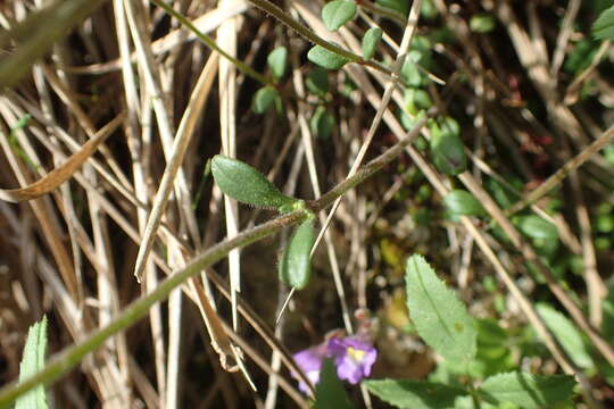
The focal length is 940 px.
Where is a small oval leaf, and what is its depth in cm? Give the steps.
Pixel: (247, 184)
Edges: (212, 164), (290, 205)
Size in the image = √((290 - 212)² + (205 - 164)²) = 88 px
Actual size ≈ 1.1 cm
Distance = focal length × actual size / size in the image = 940 × 1.1 / 88 = 11.8 cm
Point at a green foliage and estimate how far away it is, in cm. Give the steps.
Pixel: (439, 314)
Edges: (407, 260), (467, 362)
Size in the image = √((467 - 407)² + (362 - 260)²) = 118 px
Actual size ≈ 1.6 cm
Distance = focal length × actual size / size in the image = 940 × 1.6 / 118 = 12.7 cm
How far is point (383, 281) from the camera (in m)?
0.185
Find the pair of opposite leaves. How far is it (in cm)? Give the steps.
Pixel: (270, 198)
Edges: (221, 155), (310, 269)
Size in the image = √((310 - 221)² + (269 - 155)²) = 145 px
Actual size ≈ 1.8 cm
Distance = focal length × actual size / size in the image = 940 × 1.8 / 145 = 11.7 cm
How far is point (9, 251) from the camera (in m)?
0.182
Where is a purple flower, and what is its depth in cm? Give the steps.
Pixel: (342, 357)
Edges: (298, 365), (376, 353)
Size in the image = √((376 - 298)² + (365 - 353)²) = 79 px
Actual size ≈ 1.3 cm
Distance = focal length × actual size / size in the image = 940 × 1.3 / 79 = 15.5 cm
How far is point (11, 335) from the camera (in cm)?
18.1
